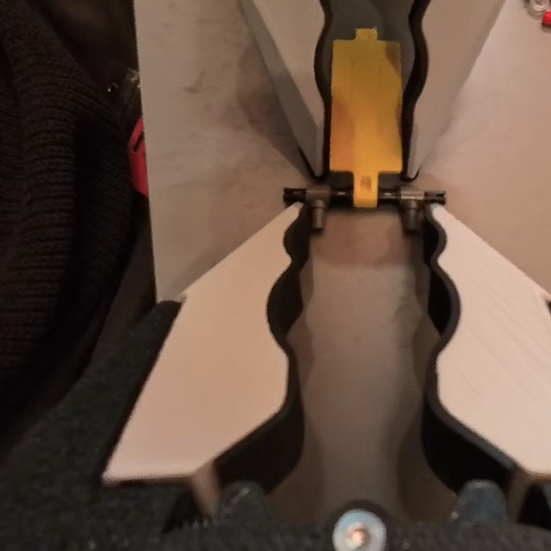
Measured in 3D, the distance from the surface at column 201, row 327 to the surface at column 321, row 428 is 0.07 m.
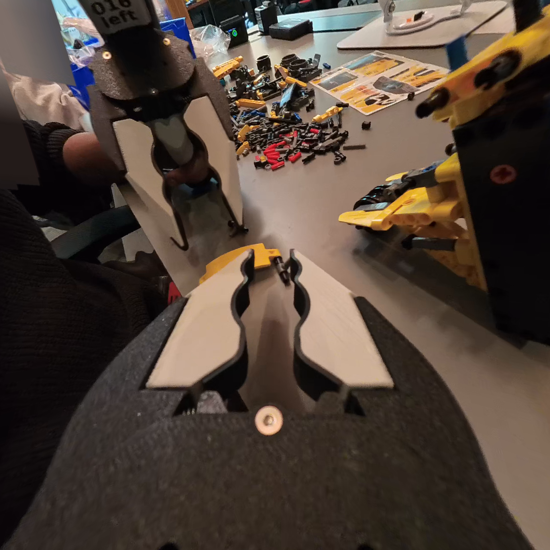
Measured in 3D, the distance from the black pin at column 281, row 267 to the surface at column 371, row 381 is 0.12 m.
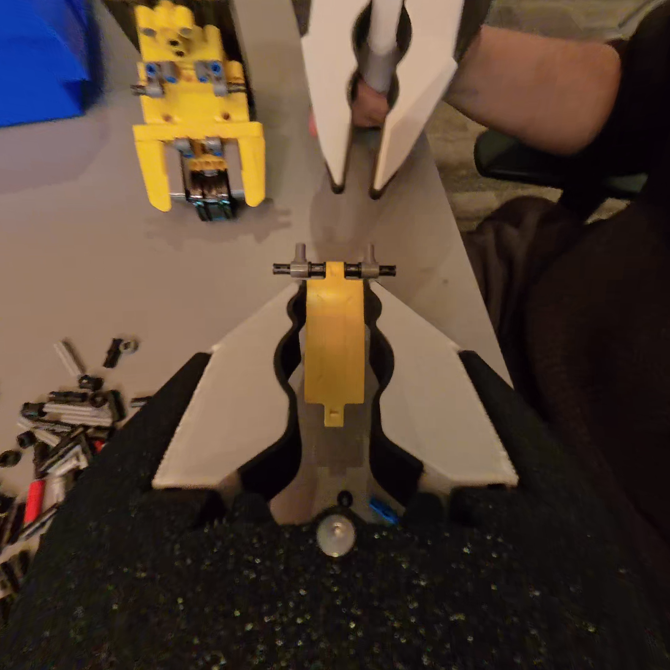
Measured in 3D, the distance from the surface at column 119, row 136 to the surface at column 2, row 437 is 0.20 m.
